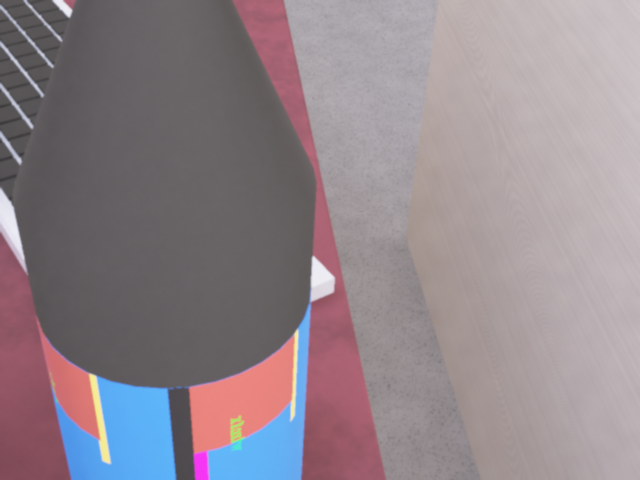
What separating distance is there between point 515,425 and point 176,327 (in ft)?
3.139

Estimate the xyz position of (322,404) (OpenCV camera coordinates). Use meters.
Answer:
(0.001, 0.076, 0.414)

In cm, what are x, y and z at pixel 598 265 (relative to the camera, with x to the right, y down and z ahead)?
(26.3, 2.4, 84.9)

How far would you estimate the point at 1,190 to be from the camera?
50.4 centimetres

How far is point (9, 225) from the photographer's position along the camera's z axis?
0.481m

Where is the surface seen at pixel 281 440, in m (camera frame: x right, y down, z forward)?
(-0.011, 0.058, 0.262)

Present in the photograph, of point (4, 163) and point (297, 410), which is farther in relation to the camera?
point (4, 163)

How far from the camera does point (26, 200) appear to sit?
210 millimetres

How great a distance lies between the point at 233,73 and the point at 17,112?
40.5cm

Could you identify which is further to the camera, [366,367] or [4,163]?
[366,367]

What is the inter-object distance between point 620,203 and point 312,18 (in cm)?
166.2

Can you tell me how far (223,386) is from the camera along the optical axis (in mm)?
228

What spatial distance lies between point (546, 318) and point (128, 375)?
822 millimetres

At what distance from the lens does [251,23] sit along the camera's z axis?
27.83 inches

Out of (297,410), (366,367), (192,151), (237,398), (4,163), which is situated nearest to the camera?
(192,151)

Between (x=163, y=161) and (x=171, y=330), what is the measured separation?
0.137ft

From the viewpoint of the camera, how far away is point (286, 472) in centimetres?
27.6

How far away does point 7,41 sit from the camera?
631 millimetres

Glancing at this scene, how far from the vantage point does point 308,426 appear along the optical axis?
0.404 meters

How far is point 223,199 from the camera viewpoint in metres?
0.199

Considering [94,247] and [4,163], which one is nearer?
[94,247]

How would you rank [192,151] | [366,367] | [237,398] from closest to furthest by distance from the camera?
[192,151] < [237,398] < [366,367]

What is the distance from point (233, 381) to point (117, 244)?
5.2 centimetres
